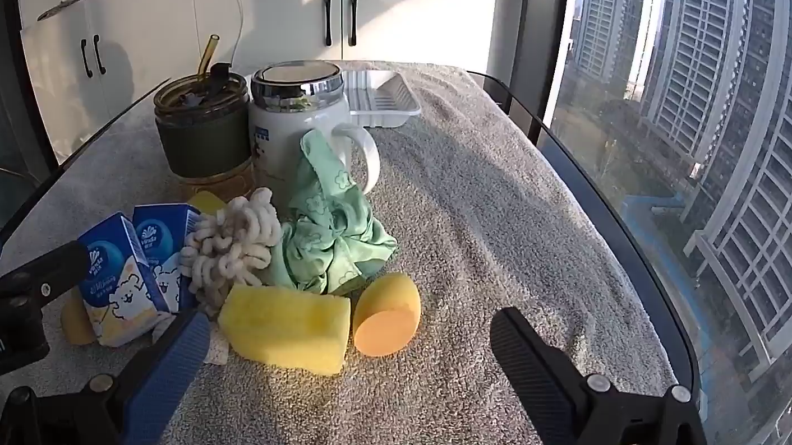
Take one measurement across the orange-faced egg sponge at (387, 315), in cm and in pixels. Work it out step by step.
Actual size ≈ 5.0 cm
Edge pixels: (387, 274), (387, 355)
Size in pixels = 355 - 274 = 81 px
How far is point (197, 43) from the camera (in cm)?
77.7
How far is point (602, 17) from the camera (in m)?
0.662
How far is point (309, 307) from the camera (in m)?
0.163
